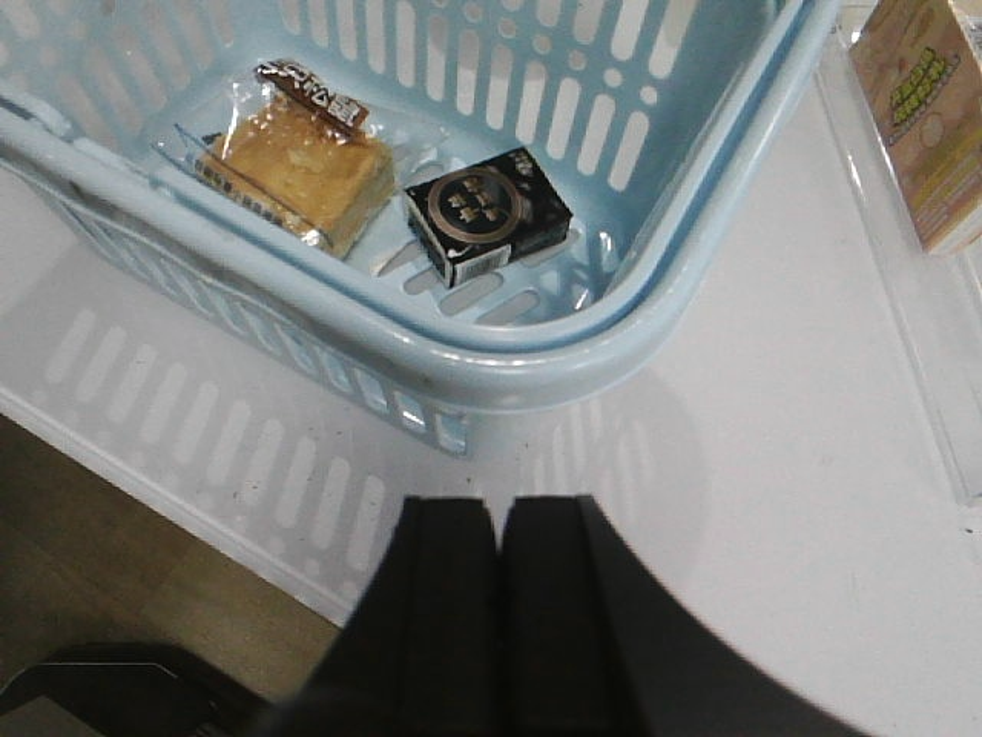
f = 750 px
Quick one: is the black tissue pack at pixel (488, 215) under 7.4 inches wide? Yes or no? Yes.
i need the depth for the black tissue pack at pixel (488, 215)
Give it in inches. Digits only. 15.6
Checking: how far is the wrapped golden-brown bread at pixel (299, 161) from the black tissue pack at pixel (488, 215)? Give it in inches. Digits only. 3.9
